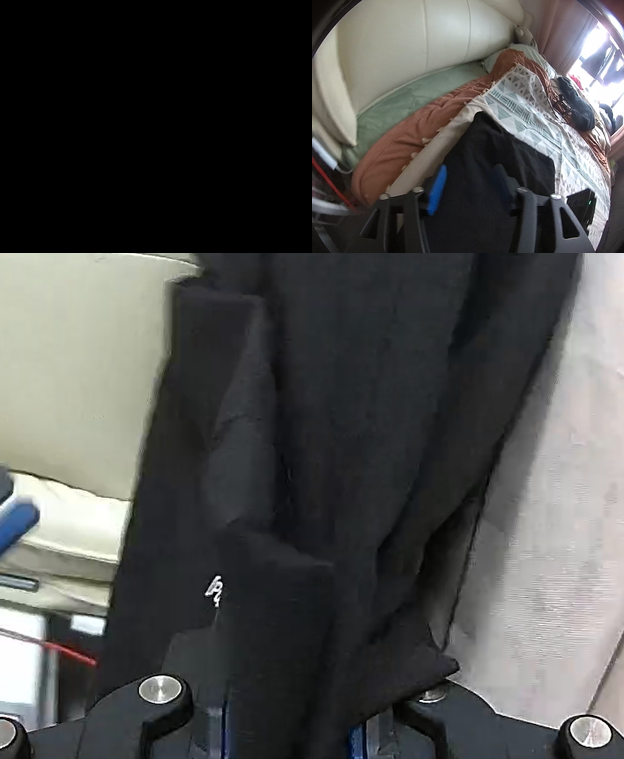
**Give the depth of the surface at column 106, row 474 relative to the camera. (in meters) No need to be exact. Just the number.**
0.55

**The surface at column 75, row 698 from the surface at column 411, row 498, distance in meters? No need to be exact. Just the number.**
0.50

**What distance separates the surface at column 422, row 529 from the camera in meters? No need to be exact. Just the number.**
0.10

**Could you figure out which of the surface at column 411, row 498 and the surface at column 137, row 723 is farther away?**
surface at column 411, row 498

**Could you estimate how far the surface at column 156, row 317 is from the camera in meters? No need to be exact. Just the number.**
0.52

**Let me know the depth of the surface at column 370, row 552. (in meters) No need to be exact. Just the number.**
0.09

**distance camera the surface at column 75, row 698
(in meters) No need to be exact. Just the number.**
0.48

